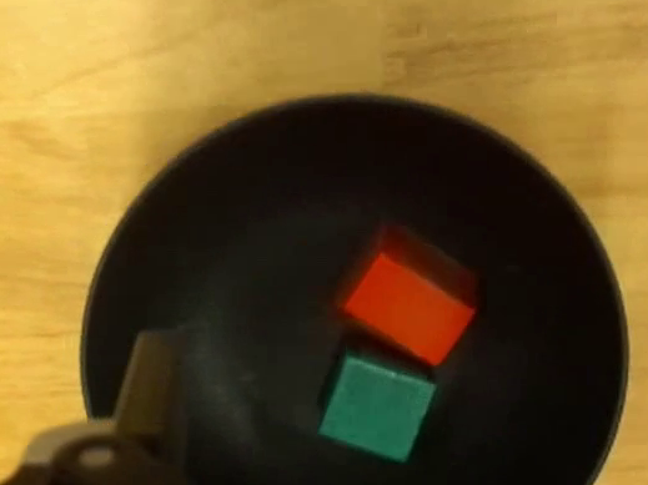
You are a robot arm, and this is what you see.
distance from camera to the green block at (377, 405)?
12.9 inches.
Estimate, in the real 3D scene, the distance from the green block at (377, 405) to the black bowl at (542, 345).
2.4 inches.
Find the depth of the orange block at (411, 308).
12.4 inches.
